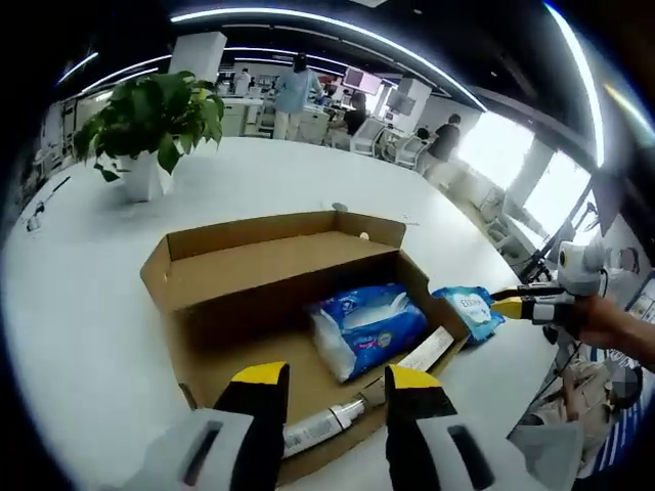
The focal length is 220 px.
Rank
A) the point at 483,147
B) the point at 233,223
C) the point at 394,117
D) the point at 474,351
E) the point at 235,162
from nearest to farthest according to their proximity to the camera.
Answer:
the point at 233,223, the point at 474,351, the point at 235,162, the point at 394,117, the point at 483,147

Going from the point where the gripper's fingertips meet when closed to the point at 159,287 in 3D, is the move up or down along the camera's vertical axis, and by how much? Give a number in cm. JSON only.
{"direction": "up", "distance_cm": 2.8}

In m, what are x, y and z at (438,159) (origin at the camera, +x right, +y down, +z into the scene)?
(1.460, -1.507, 2.588)

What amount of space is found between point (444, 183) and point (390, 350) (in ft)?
14.019

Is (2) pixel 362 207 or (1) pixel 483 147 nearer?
(2) pixel 362 207

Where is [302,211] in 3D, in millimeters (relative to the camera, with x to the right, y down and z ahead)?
(-73, -112, 446)

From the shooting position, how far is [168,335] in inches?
4.82

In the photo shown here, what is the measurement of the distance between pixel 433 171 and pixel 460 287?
309.1 centimetres

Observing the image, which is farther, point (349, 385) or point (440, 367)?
point (349, 385)

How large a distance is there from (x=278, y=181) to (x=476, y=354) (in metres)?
0.589

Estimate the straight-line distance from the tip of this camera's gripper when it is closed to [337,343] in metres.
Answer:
0.100

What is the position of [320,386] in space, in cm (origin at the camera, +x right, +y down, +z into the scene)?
(-1.8, 13.6, 21.3)

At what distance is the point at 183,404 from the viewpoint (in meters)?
0.147

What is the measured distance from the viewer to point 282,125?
2.128 metres

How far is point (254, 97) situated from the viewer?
324.0cm

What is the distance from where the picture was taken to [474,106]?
3098 mm

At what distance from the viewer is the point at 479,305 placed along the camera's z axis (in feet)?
1.143

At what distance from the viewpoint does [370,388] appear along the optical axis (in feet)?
0.646

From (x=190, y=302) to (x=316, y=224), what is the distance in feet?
0.839

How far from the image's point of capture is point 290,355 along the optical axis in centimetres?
23.0

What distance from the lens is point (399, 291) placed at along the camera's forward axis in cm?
27.9

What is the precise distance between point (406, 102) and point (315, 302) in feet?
12.150

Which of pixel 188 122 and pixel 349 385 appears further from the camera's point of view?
pixel 188 122

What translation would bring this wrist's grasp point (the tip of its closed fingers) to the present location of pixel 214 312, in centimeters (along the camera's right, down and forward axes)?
(-10.8, -0.7, 4.6)

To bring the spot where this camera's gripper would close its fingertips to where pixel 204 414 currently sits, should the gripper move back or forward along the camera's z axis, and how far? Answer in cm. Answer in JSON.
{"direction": "back", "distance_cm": 7.3}

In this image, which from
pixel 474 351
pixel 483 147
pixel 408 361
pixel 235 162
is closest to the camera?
pixel 408 361

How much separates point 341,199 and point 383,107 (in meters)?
3.203
